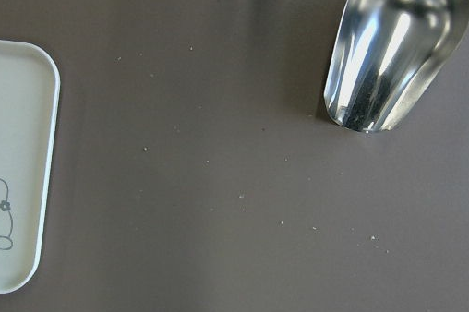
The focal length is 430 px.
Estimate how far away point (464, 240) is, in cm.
37.4
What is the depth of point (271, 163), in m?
0.379
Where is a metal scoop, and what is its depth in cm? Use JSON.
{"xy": [394, 39], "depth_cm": 35.3}
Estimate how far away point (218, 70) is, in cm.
38.1
